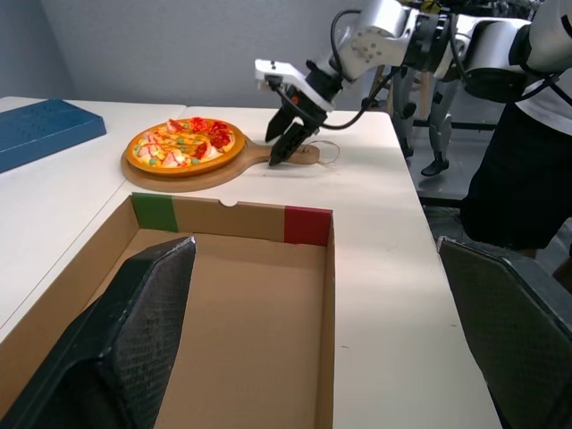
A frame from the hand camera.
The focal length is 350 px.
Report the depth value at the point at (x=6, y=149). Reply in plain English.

I'd estimate 493 mm.

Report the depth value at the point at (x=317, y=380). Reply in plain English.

I'd estimate 265 mm.

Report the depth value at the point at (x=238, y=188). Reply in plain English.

I'd estimate 476 mm.

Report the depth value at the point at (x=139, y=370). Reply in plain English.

I'd estimate 64 mm.

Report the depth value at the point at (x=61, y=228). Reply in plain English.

I'd estimate 404 mm.

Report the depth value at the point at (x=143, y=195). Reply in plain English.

I'd estimate 375 mm.

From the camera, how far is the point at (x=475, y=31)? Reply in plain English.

I'd say 373 mm.

